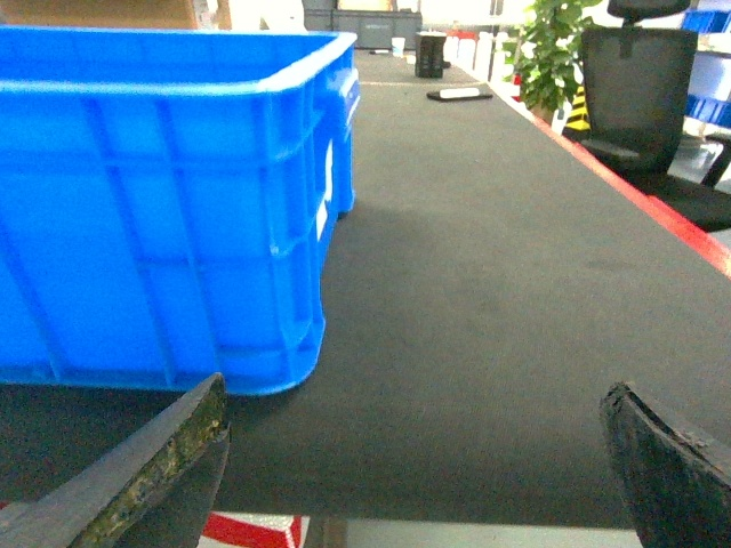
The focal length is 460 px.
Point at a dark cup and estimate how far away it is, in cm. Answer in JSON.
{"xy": [431, 55], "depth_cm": 148.5}
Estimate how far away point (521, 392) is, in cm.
27.9
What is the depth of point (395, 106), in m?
1.082
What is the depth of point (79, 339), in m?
0.249
